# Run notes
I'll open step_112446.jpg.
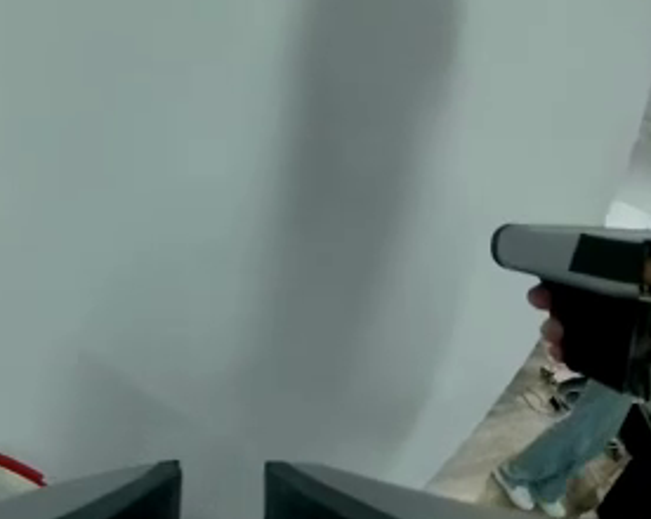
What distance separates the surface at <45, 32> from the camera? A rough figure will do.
9 in

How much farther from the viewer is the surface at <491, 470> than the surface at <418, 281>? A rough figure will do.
34 in

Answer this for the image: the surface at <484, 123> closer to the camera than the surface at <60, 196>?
no

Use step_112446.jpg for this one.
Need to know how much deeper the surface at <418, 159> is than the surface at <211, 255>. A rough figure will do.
3 in

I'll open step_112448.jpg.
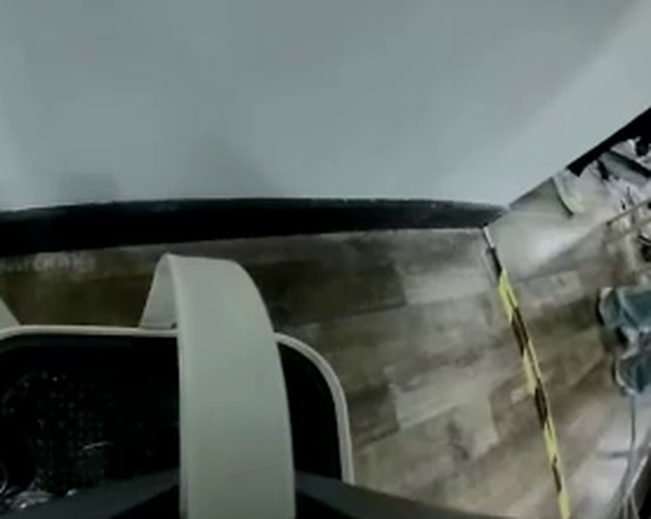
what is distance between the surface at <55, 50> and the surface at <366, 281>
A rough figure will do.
21 in

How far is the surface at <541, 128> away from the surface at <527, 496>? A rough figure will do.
30 in

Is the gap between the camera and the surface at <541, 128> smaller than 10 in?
no

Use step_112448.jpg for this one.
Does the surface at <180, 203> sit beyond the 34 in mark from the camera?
no

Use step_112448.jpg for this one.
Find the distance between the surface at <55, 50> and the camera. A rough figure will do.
7 in

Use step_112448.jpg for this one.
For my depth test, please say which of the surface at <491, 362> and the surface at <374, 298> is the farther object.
the surface at <491, 362>

